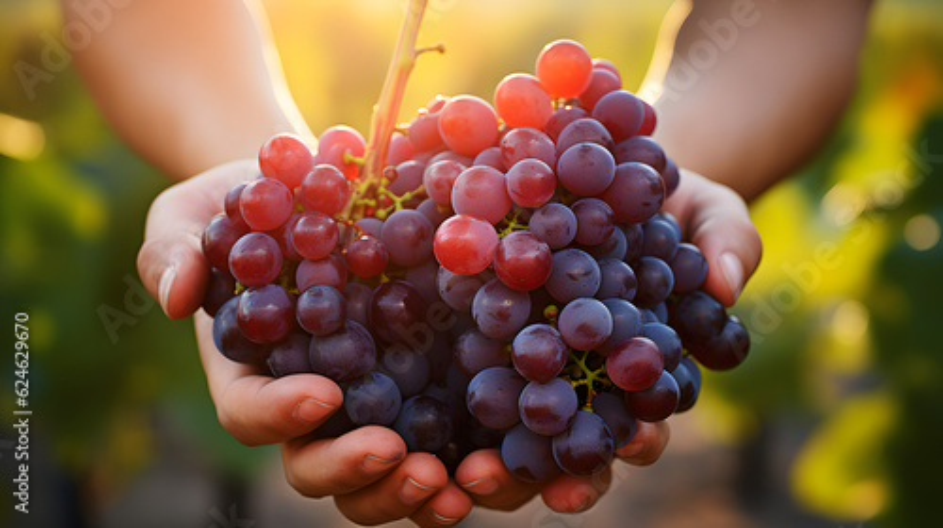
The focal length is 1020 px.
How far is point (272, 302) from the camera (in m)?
0.33
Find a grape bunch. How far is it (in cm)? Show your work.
Position in the image: (478, 274)
Edge pixels: (206, 259), (745, 330)
Size in pixels = sqrt((745 - 206)^2 + (330 - 259)^2) = 544 px
Real size ≈ 18.0 cm
Depth = focal length * real size / size in pixels = 1020 * 18.0 / 544 = 33.8 cm
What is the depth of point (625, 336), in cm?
32.5
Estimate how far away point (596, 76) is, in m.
0.37
